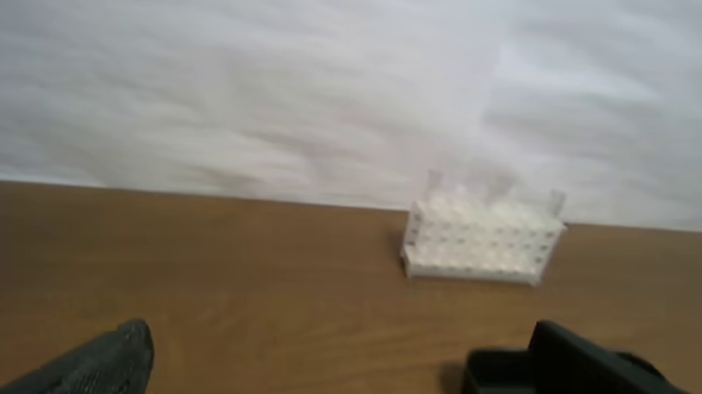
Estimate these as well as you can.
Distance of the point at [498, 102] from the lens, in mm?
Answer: approximately 577 millimetres
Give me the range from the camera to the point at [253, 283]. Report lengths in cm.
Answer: approximately 44.1 centimetres
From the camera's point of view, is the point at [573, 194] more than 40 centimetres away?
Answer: yes
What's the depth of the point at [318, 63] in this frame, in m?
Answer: approximately 0.524 metres
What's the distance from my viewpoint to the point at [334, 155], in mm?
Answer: approximately 587 millimetres
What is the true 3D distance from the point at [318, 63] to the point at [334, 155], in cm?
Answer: approximately 13.5 centimetres
